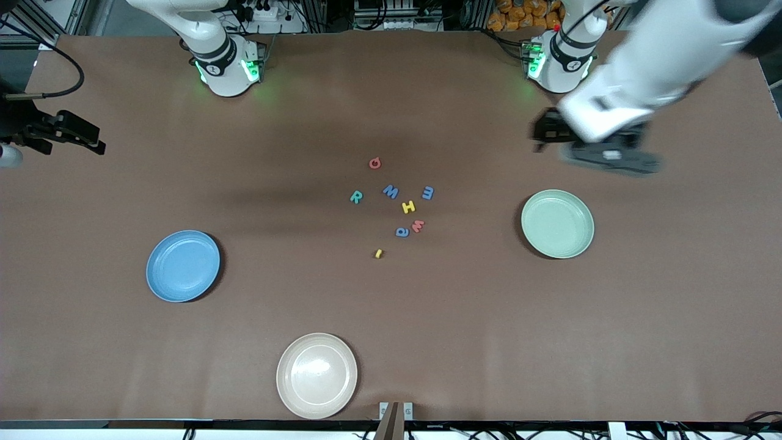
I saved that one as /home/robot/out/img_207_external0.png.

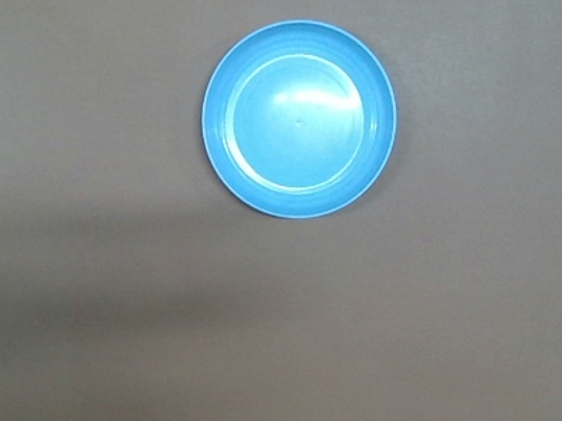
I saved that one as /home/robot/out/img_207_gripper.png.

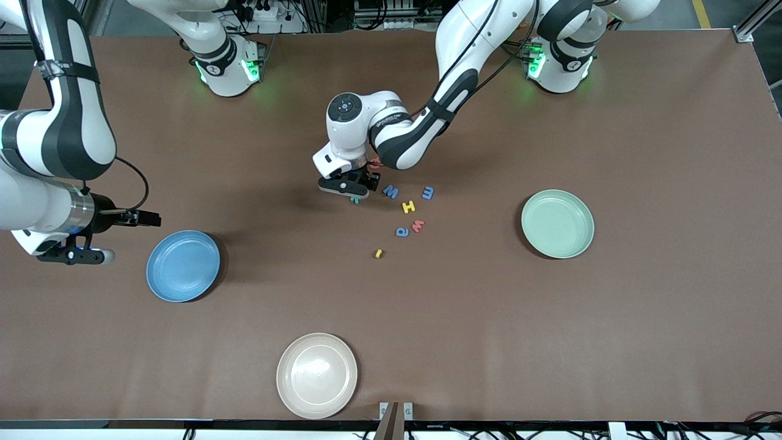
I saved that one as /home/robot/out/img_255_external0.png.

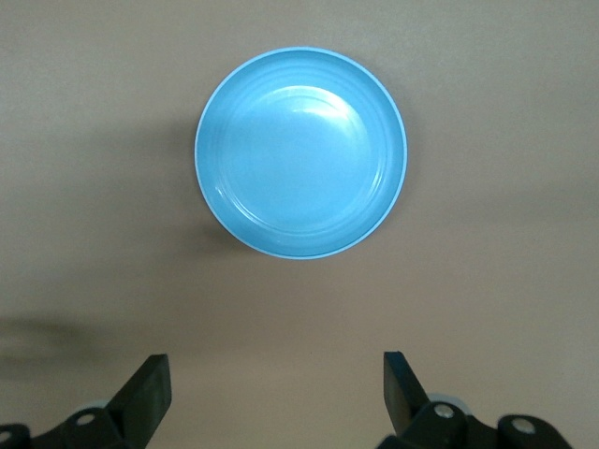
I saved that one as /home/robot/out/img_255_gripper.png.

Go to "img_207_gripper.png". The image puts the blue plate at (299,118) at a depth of 58.0 centimetres.
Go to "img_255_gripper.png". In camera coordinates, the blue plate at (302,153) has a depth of 35.3 centimetres.
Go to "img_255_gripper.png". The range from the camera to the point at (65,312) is 41.9 centimetres.
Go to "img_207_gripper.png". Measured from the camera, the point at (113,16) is 57.0 centimetres away.
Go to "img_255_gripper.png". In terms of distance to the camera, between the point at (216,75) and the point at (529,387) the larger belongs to the point at (529,387).
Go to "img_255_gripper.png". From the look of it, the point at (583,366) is 44.3 centimetres from the camera.
